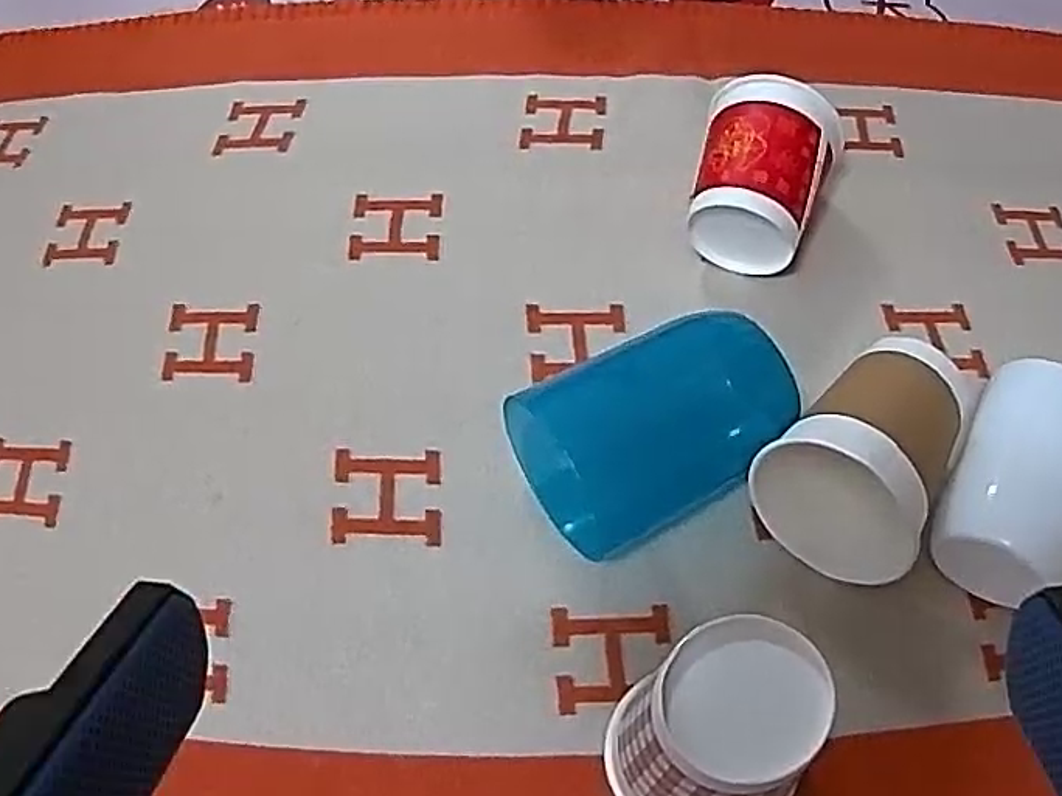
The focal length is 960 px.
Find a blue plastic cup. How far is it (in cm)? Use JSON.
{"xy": [620, 446], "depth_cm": 33.6}
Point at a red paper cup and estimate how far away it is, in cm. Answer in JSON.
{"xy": [775, 129], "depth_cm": 43.2}
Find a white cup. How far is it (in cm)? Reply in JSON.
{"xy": [1017, 515], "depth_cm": 33.0}
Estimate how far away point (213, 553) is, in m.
0.359
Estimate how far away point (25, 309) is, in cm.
42.5
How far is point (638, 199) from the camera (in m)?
0.484
